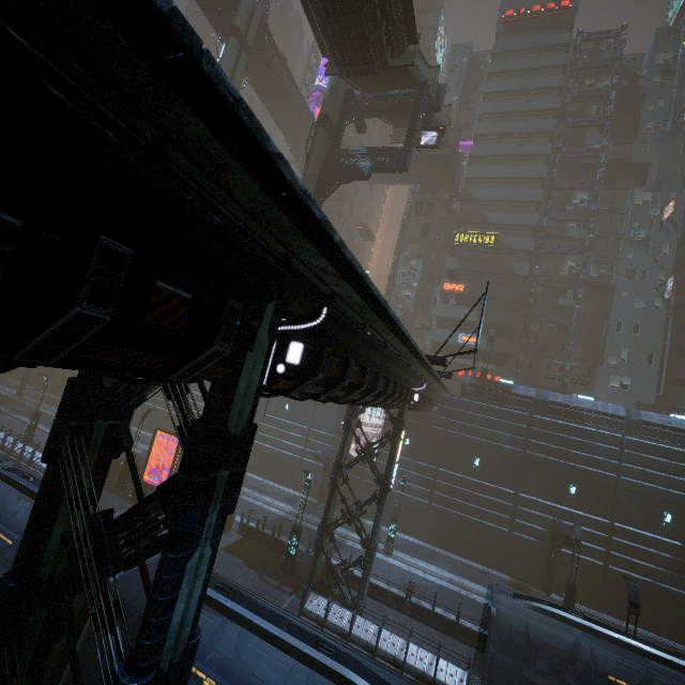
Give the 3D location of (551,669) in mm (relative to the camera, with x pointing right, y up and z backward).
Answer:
(6916, -10807, -11320)

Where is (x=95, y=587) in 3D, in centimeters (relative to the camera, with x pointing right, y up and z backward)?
(-327, -324, -454)

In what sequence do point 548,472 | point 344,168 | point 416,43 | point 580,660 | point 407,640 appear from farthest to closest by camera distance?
point 548,472 → point 344,168 → point 416,43 → point 407,640 → point 580,660

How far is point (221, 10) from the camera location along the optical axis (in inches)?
1212

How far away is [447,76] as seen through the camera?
48.0m

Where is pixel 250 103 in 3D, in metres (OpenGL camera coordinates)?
(-17.90, 46.80, -67.00)

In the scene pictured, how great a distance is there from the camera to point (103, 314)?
238 centimetres

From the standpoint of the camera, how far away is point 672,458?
76.6 feet

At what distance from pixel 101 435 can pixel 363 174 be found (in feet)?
70.8

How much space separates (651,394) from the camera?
34.5m

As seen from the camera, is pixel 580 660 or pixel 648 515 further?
pixel 648 515

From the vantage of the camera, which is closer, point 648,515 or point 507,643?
point 507,643

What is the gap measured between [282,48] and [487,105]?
54724 millimetres

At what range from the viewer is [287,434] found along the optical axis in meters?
33.3

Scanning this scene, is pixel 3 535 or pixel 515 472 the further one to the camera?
pixel 515 472

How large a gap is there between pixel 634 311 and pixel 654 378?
710 cm

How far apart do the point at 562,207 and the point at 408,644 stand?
45742 millimetres

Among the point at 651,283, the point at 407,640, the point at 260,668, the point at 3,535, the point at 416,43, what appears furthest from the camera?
the point at 651,283

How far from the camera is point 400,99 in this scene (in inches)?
1025

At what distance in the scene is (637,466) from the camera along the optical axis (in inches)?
948

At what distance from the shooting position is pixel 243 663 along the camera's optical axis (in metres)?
8.30

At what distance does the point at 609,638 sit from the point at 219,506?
13.3 m

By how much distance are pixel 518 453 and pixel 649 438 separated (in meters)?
8.69
